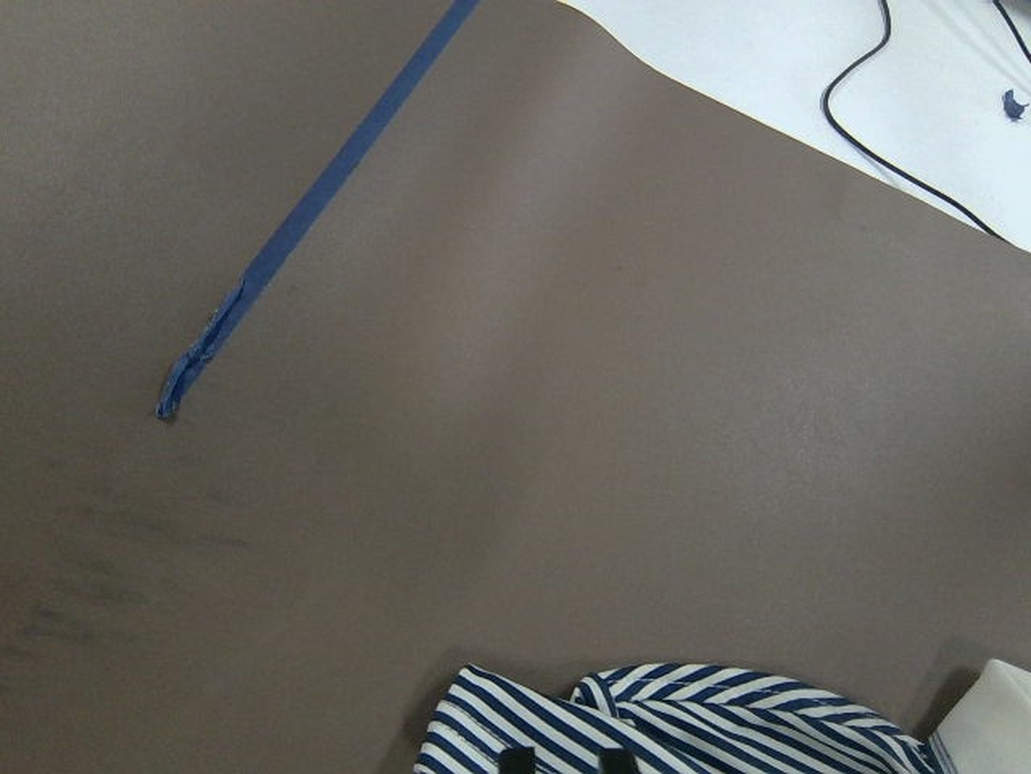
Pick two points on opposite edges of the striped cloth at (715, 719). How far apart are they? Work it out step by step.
True span ≈ 15.1 cm
Opposite edges: (434, 719), (885, 719)
Apparent span = 885 − 434 = 451 px
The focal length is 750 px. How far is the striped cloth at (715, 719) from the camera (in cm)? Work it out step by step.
Distance from the camera = focal length × true span ÷ apparent span = 750 × 15.1 ÷ 451 = 25.1 cm
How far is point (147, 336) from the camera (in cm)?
26.3
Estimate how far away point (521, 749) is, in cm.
22.4
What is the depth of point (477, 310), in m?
0.292
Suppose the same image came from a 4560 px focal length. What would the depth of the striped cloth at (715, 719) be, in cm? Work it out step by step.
Distance from the camera = focal length × true span ÷ apparent span = 4560 × 15.1 ÷ 451 = 152.7 cm
